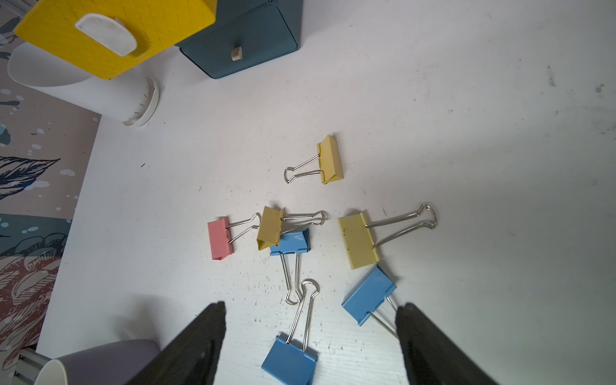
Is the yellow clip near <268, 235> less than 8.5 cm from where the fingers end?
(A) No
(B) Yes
A
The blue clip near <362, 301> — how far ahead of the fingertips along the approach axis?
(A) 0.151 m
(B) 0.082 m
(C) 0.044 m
B
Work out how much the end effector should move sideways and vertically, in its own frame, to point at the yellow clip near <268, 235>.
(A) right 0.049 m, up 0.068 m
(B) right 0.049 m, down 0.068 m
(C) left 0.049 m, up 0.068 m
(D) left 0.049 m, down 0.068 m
D
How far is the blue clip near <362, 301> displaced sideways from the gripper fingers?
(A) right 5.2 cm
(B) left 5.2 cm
A
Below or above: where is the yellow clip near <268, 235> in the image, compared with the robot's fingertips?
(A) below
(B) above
B
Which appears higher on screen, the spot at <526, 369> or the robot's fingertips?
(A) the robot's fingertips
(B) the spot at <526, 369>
A
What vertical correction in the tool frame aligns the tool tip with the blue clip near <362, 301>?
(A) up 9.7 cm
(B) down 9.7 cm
B
